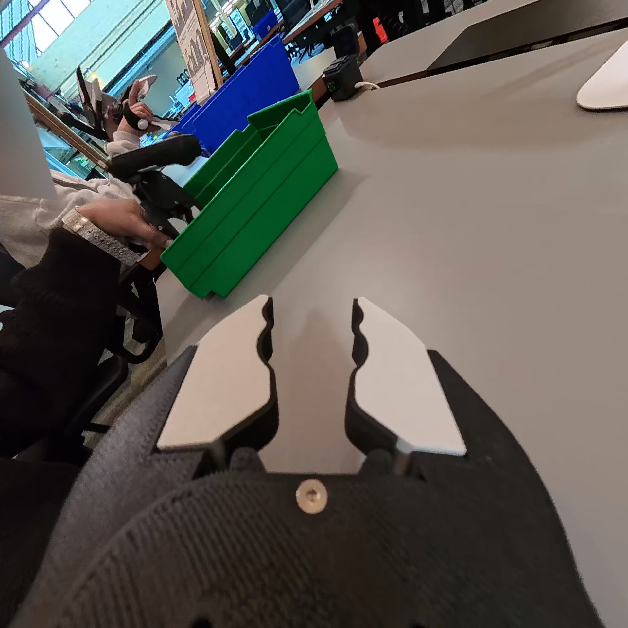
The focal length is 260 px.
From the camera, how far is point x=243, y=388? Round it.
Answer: 3 inches
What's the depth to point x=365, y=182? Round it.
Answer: 13 inches
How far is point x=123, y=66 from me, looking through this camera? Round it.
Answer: 171 inches
